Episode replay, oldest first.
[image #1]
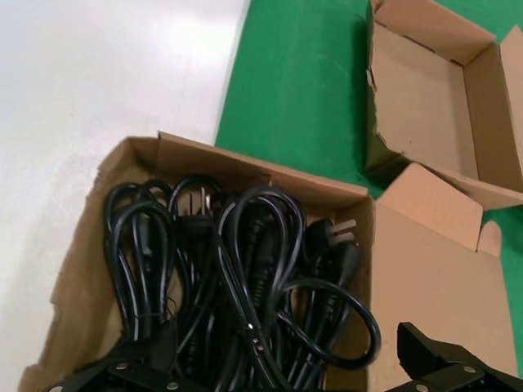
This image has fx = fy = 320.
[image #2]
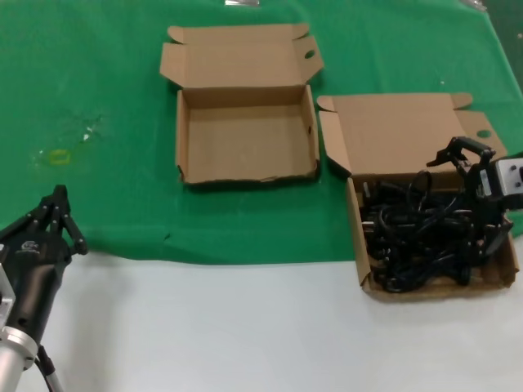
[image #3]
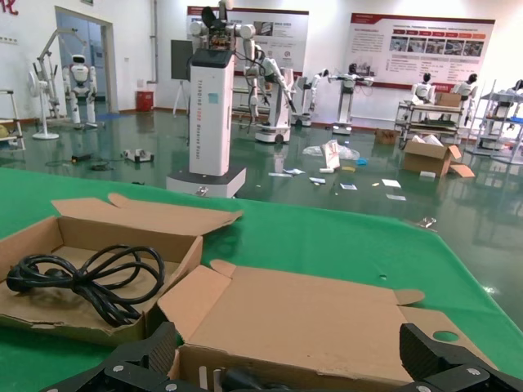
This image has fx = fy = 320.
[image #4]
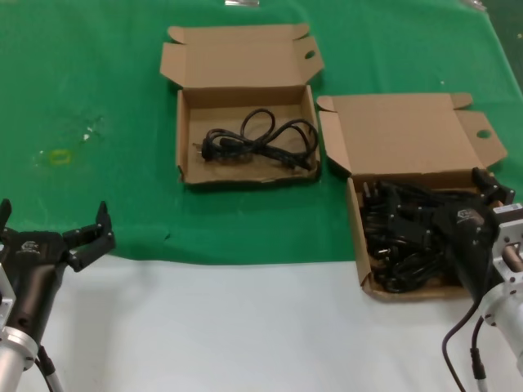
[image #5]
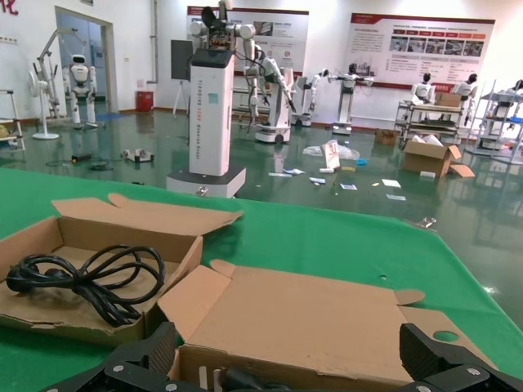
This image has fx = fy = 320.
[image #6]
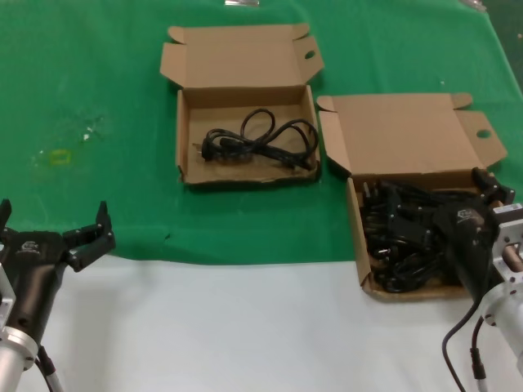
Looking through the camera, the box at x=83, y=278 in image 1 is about 20.9 cm away.
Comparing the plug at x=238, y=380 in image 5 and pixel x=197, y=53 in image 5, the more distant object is pixel x=197, y=53 in image 5.
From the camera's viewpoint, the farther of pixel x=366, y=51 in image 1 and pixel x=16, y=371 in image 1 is pixel x=366, y=51 in image 1.
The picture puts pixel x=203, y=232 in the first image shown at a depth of 23.6 cm.
